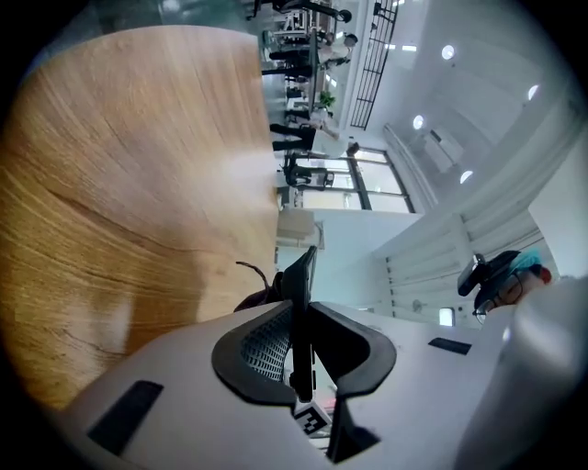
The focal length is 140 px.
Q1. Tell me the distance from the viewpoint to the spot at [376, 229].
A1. 2.97 m

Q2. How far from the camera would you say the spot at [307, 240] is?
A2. 2.83 m

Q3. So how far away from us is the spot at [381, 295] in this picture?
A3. 2.48 m

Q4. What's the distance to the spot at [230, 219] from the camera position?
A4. 0.31 m

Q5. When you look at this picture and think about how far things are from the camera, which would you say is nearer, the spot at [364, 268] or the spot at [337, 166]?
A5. the spot at [364, 268]

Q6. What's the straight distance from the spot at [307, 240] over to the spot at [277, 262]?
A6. 0.74 m

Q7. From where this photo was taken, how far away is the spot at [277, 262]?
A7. 2.68 m

